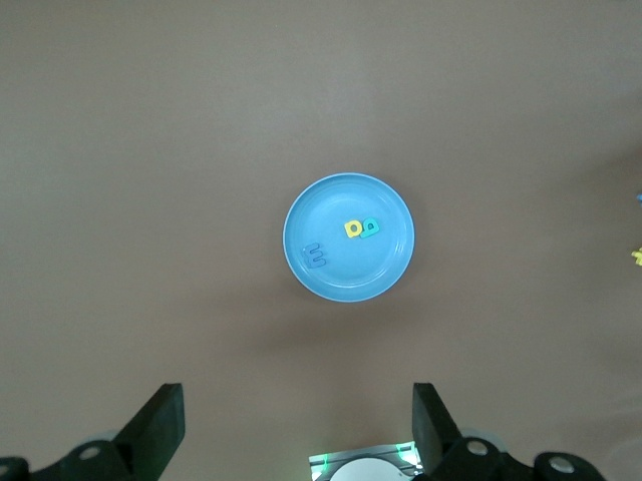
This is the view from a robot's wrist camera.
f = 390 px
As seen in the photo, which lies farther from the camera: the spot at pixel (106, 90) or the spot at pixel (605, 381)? The spot at pixel (605, 381), it's more distant.
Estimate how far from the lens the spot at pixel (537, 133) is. Roughly 59 cm from the viewpoint.
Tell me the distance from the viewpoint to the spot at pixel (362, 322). About 64 cm.
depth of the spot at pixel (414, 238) It's 59 cm away.
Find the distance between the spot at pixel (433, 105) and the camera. Around 58 cm.
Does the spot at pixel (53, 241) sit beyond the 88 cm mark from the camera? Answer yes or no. no
